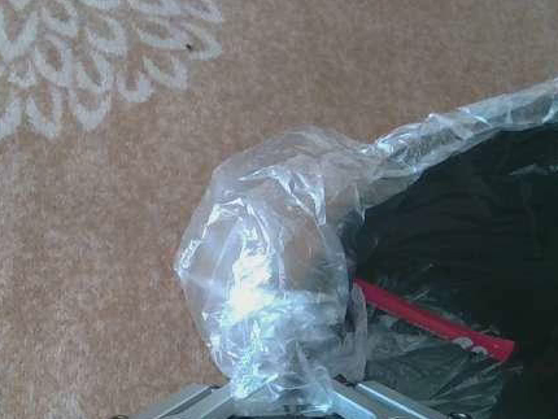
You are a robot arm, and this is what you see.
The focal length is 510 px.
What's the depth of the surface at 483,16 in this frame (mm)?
Approximately 672 mm.

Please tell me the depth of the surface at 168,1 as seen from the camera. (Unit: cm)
Its depth is about 56.9 cm.

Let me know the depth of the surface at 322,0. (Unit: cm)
About 62.2 cm from the camera.

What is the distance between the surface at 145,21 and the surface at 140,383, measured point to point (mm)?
Approximately 374 mm.

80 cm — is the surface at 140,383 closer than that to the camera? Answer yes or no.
yes

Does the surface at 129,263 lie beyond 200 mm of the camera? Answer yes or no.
yes

